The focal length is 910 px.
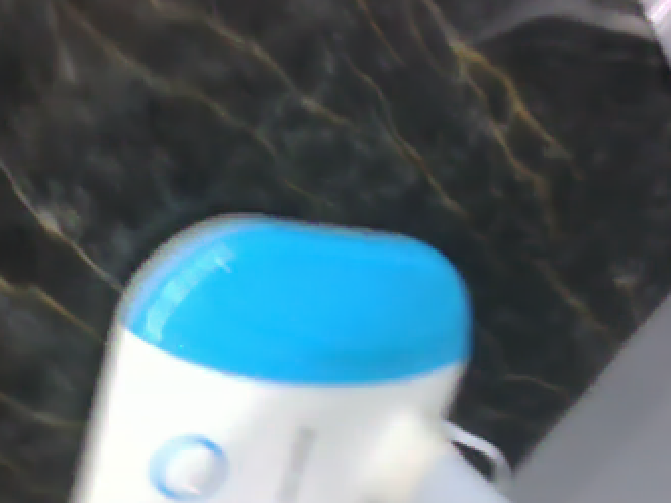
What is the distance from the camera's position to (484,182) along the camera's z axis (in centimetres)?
38.6

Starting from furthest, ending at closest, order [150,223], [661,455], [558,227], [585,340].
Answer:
[661,455], [585,340], [558,227], [150,223]

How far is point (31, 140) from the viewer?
274 millimetres

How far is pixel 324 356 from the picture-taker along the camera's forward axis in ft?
1.105

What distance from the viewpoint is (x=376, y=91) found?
1.105ft

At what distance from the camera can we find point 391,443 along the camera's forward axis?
1.200 feet

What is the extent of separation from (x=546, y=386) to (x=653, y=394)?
193 millimetres

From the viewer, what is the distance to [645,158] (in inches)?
17.08

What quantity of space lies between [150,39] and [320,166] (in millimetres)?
84

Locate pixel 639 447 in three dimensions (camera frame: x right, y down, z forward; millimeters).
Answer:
(195, 127, 617)

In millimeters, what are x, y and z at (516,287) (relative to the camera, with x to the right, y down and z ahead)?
(81, 17, 425)

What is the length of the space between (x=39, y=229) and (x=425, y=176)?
15.5cm

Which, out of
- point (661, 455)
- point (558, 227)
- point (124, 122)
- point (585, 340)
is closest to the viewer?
point (124, 122)

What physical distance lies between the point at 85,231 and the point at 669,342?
46.4 cm

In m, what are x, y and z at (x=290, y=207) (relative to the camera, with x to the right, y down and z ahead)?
(-0.017, -0.016, 0.338)

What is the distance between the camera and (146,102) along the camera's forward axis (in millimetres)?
289

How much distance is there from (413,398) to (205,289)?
0.108 meters

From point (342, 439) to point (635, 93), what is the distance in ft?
0.641

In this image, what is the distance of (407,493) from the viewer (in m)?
0.360

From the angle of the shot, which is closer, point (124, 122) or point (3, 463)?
point (124, 122)

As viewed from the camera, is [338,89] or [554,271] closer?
[338,89]

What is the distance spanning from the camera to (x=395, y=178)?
360 mm
